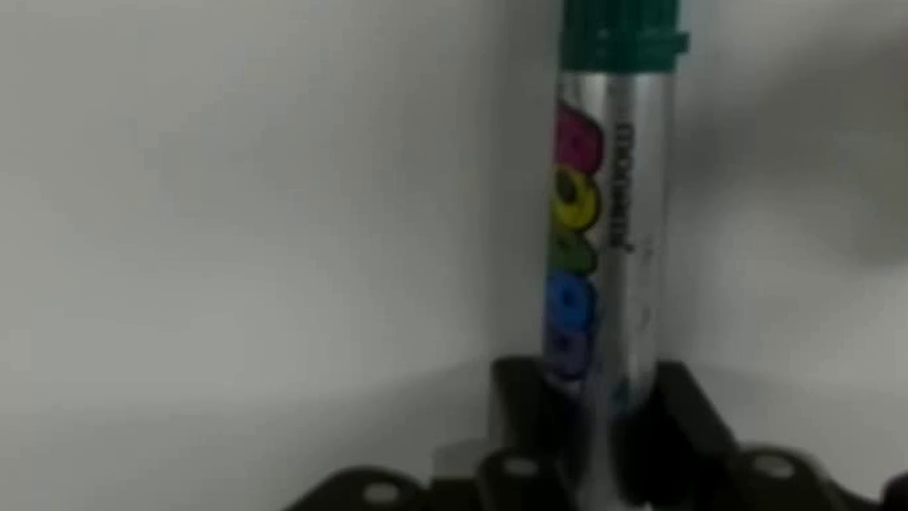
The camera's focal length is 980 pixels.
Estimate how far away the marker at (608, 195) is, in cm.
14.8
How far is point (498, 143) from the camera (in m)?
0.157
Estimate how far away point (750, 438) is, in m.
0.176
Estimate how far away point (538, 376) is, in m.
0.159
